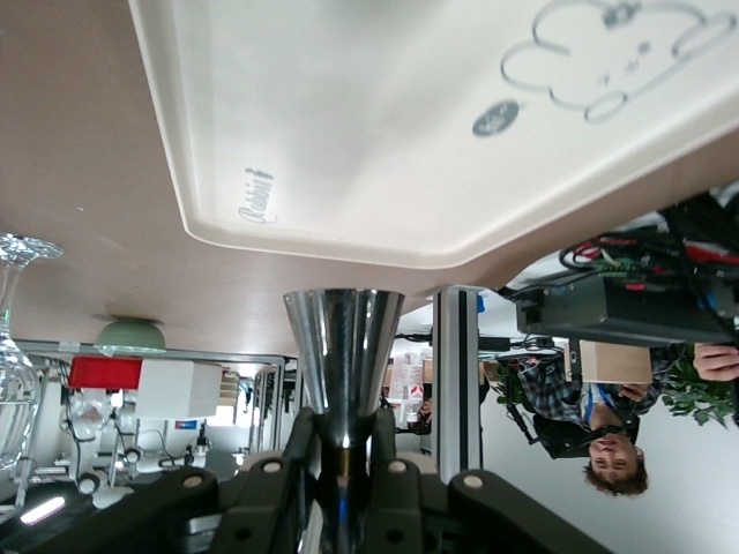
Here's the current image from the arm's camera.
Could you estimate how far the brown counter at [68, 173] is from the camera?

roughly 26.7 cm

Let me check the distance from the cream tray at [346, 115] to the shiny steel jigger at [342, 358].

roughly 11.7 cm

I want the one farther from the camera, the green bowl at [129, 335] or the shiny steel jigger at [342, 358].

the green bowl

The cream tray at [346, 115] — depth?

roughly 19.9 cm

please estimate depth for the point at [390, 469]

roughly 11.8 cm

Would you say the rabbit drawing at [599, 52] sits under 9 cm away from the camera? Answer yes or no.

no

